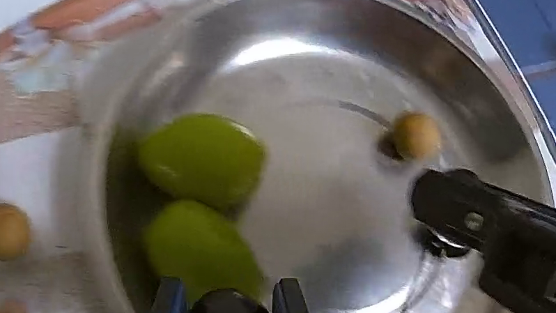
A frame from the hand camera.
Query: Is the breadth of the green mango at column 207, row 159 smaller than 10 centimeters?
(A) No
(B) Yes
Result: B
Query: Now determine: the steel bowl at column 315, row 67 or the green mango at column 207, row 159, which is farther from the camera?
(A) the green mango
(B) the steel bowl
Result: B
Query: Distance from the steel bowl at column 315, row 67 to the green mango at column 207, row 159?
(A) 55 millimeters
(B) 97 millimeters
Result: B
